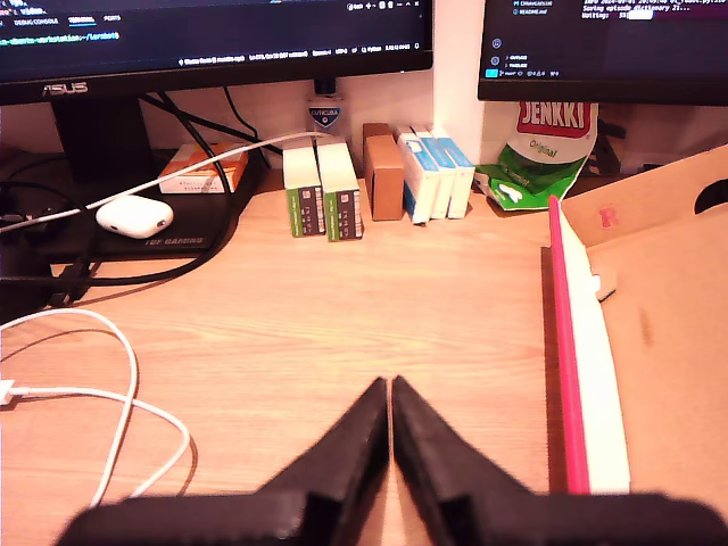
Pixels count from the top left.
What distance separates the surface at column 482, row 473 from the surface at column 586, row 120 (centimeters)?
Around 49 cm.
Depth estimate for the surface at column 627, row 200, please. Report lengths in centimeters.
Around 40 cm.
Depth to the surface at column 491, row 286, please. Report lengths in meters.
Around 0.40 m.
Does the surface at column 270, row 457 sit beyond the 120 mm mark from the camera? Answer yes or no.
Yes.
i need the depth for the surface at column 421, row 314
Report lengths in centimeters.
Around 37 cm.
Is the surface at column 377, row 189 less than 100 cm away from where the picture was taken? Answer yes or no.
Yes.
